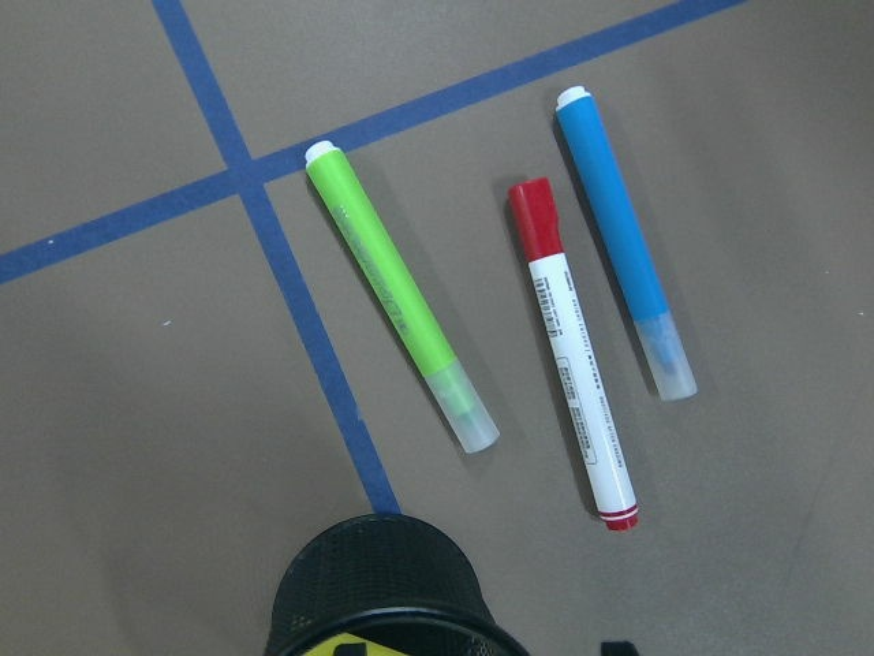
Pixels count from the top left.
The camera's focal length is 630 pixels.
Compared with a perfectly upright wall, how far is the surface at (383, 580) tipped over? about 2 degrees
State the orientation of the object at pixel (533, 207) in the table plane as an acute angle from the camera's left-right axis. about 74 degrees
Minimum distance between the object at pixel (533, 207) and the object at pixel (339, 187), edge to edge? about 3 cm
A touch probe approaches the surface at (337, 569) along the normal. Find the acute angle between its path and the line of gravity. about 90 degrees
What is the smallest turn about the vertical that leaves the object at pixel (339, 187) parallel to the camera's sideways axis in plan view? about 60 degrees
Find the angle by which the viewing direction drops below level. about 82 degrees
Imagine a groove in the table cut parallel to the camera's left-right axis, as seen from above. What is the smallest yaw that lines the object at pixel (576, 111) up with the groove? about 69 degrees
